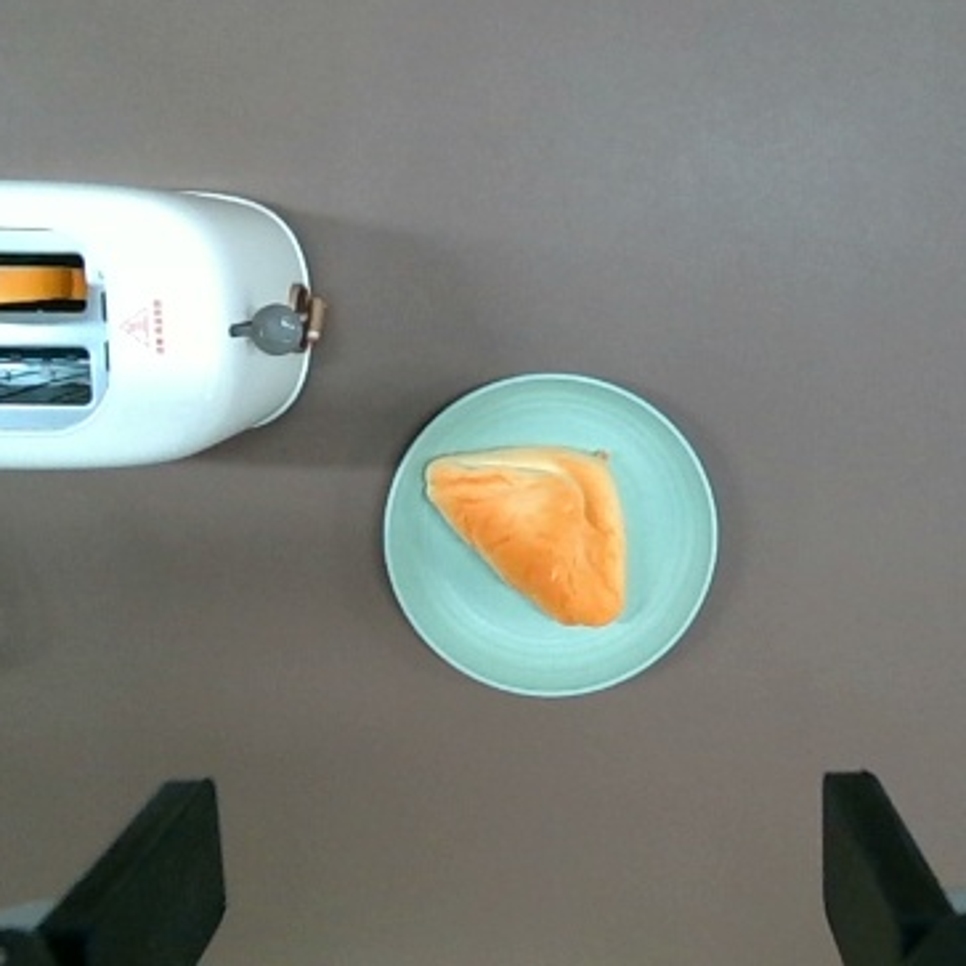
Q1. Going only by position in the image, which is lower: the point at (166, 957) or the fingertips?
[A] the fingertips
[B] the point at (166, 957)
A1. B

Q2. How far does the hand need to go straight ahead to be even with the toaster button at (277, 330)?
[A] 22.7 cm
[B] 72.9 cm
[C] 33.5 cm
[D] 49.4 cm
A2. C

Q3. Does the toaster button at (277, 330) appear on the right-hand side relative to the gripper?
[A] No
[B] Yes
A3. A

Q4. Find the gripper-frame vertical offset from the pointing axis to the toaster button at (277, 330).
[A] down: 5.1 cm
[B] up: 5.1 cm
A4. B

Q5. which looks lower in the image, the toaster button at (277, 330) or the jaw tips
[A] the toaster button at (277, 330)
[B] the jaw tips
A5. B

